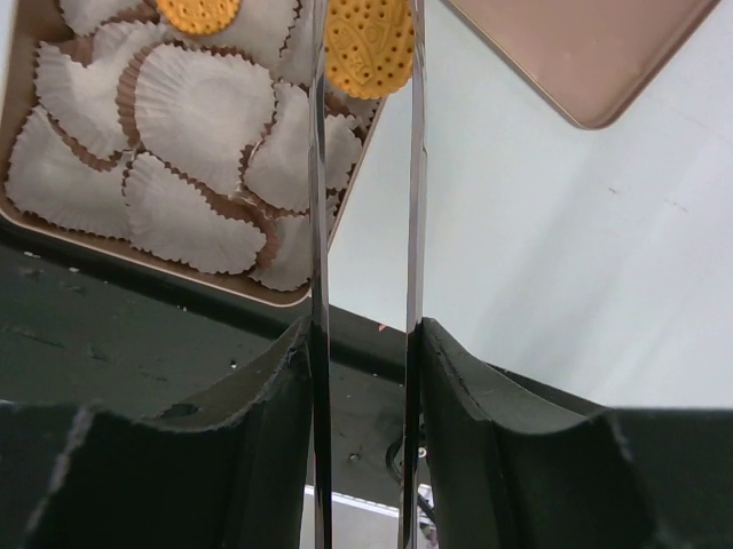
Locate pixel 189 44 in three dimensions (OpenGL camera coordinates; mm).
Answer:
(-105, 134, -254)

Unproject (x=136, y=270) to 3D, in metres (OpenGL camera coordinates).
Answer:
(-0.167, 0.005, -0.317)

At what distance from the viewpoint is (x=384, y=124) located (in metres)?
0.300

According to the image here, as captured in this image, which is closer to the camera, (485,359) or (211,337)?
(211,337)

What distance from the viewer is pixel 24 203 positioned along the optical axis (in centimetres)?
25.5

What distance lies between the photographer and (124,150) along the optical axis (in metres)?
0.268

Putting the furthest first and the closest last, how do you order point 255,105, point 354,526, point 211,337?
point 354,526 → point 211,337 → point 255,105

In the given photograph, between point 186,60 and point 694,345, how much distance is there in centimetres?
44.6

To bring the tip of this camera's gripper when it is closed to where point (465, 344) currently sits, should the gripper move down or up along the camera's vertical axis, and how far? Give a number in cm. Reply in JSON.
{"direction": "down", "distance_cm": 3.7}

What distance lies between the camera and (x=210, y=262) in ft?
0.933

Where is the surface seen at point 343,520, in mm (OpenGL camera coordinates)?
(-26, -220, -402)

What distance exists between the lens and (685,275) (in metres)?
0.359

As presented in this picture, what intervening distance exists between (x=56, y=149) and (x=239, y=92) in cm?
11.4

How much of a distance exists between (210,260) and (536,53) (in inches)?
9.93

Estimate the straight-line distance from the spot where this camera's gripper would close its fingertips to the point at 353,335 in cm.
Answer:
20.5

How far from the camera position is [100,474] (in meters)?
0.032

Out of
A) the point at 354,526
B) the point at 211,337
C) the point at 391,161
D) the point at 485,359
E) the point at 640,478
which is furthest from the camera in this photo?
the point at 354,526

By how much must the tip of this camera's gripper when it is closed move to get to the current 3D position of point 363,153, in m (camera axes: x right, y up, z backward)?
(-0.004, 0.090, -0.115)

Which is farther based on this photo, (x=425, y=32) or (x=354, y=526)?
(x=354, y=526)

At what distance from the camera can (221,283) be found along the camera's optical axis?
10.96 inches

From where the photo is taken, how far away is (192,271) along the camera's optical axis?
0.277 meters

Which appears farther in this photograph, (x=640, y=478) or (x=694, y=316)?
(x=694, y=316)

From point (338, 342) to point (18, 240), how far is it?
0.233m

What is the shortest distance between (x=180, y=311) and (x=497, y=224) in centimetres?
24.2

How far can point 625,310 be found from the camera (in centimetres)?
36.4

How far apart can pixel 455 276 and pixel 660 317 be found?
0.598ft

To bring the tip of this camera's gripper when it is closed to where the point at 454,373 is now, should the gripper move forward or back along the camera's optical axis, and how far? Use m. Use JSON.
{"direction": "back", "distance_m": 0.053}
